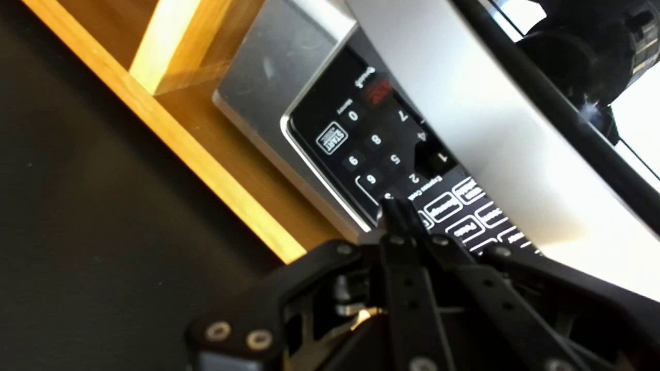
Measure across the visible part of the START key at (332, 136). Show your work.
True size ~ 1.7 cm
Endpoints: (321, 148), (342, 127)
Size in pixels = sqrt((342 - 321)**2 + (148 - 127)**2) = 30 px
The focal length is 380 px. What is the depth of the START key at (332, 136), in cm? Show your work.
Distance from the camera = focal length * true size / size in pixels = 380 * 1.7 / 30 = 21.5 cm
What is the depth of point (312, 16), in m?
0.176
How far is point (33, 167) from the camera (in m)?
0.187
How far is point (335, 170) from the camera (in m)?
0.213
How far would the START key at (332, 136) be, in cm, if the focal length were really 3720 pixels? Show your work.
Distance from the camera = focal length * true size / size in pixels = 3720 * 1.7 / 30 = 210.8 cm
